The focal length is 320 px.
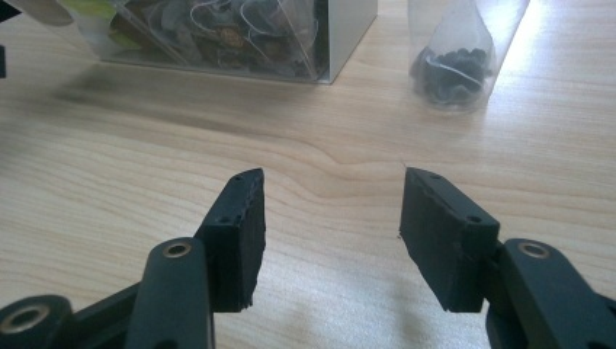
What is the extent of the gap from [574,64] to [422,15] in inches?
4.69

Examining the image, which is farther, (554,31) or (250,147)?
(554,31)

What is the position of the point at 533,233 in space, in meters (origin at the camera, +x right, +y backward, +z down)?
(0.095, -0.131, 0.025)

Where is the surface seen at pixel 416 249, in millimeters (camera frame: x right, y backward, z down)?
(32, -93, 22)

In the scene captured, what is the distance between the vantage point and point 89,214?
0.178m

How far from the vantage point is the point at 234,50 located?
0.724 feet

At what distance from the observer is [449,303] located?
7.5cm

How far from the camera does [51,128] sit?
24.9cm

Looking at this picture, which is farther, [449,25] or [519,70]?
[519,70]

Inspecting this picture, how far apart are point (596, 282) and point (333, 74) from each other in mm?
182

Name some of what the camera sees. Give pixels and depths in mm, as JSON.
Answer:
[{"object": "small pyramid sachet", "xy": [456, 66], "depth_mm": 175}]

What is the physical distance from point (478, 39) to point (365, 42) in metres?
0.117

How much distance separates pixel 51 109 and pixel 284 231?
0.837 ft

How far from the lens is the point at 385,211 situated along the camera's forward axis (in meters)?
0.150

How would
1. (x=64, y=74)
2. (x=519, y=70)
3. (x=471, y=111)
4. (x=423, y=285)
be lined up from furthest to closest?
1. (x=64, y=74)
2. (x=519, y=70)
3. (x=471, y=111)
4. (x=423, y=285)

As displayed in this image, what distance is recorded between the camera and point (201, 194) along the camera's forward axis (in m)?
0.175

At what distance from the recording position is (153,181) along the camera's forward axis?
0.189 meters

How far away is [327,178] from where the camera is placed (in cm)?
17.0
